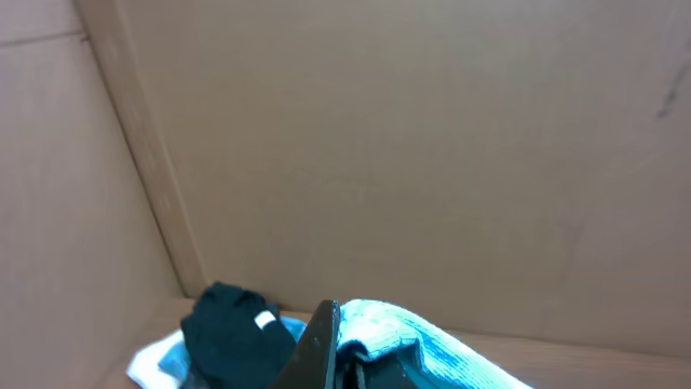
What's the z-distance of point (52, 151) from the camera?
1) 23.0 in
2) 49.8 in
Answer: 1
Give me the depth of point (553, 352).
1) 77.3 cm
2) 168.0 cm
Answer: 1
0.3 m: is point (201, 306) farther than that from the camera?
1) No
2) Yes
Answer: 2
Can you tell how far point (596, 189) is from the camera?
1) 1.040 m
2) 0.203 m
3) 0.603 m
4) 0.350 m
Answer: 3
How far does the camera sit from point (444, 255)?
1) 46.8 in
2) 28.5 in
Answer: 2
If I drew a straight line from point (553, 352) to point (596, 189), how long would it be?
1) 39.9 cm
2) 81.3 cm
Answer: 1
